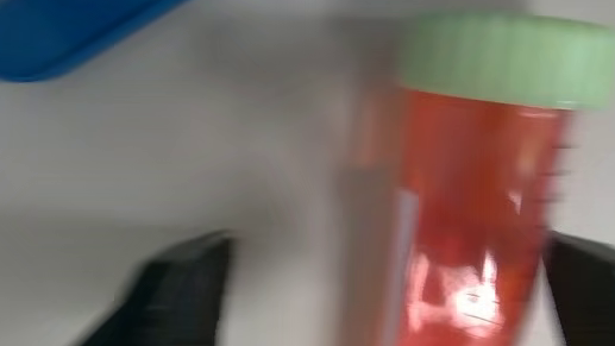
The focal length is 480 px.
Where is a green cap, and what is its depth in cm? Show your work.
Location: (500, 57)
Endpoints: (504, 102), (515, 14)
Span in pixels = sqrt((515 - 504)**2 + (102 - 14)**2) = 89 px
Physical span ~ 1.5 cm
Distance = focal length * physical span / span in pixels = 480 * 1.5 / 89 = 8.1 cm
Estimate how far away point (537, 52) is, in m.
0.074
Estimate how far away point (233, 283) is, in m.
0.109
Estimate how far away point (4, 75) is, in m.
0.091
